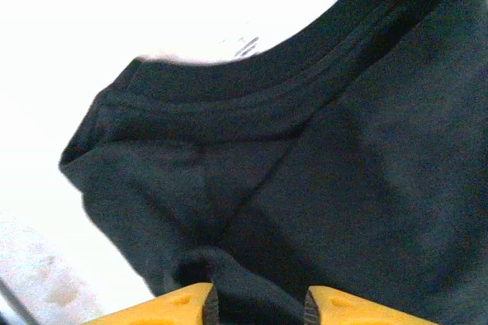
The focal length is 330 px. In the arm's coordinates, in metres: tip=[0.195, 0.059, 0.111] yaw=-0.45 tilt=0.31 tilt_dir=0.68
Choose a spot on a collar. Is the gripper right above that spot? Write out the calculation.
Collar: at (272, 90)
Going straight down, the gripper lands at: (239, 215)
Error right in the picture ≈ 0.018 m
Error up in the picture ≈ 0.069 m
Picture right, in the arm's axes = (cos(yaw), sin(yaw)) = (cos(-0.45), sin(-0.45)) = (0.900, -0.435)
Picture up, in the arm's axes = (-sin(yaw), cos(yaw)) = (0.435, 0.900)
Move = error right × picture right + error up × picture up = 0.018 × (0.900, -0.435) + 0.069 × (0.435, 0.900) = (0.046, 0.054) m
Target = tip + move = (0.195, 0.059) + (0.046, 0.054) = (0.241, 0.113) m
Distance to move = √(0.046² + 0.054²) = 0.071 m
Lined up (within 0.02 m)? 0.071 ≥ 0.02, so no
